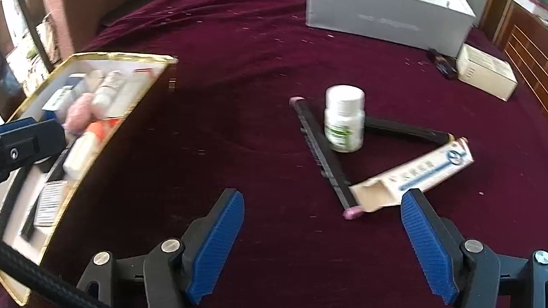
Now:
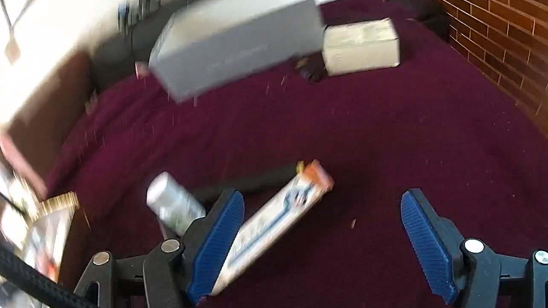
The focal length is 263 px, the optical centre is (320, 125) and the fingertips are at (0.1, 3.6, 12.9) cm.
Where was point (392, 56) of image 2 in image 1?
[505, 93]
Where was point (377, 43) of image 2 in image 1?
[503, 77]
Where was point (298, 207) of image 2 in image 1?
[457, 164]
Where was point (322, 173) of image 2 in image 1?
[468, 149]
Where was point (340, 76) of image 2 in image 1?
[467, 86]
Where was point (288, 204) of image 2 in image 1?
[449, 159]
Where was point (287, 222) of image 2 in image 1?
[449, 171]
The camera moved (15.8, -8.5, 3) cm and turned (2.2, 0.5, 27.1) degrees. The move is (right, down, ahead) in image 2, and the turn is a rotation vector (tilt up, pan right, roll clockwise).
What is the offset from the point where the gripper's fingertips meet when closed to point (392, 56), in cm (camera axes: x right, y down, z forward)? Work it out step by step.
Match in image 1: (505, 93)
Lens distortion: too large to triangulate
Depth by eye ≈ 34.2 cm
Right of the camera ≈ 9.8 cm
Down from the camera ≈ -9.5 cm
Offset = (right, down, depth) − fingertips = (9.8, -9.5, 34.2) − (0.1, 3.6, 12.9) = (9.7, -13.1, 21.3) cm
Between the fingers? no
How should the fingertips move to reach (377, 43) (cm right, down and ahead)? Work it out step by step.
Match in image 1: (503, 77)
Lens distortion: too large to triangulate
Depth by eye ≈ 33.1 cm
Right of the camera ≈ 7.6 cm
Down from the camera ≈ -11.0 cm
Offset = (right, down, depth) − fingertips = (7.6, -11.0, 33.1) − (0.1, 3.6, 12.9) = (7.5, -14.6, 20.2) cm
Between the fingers? no
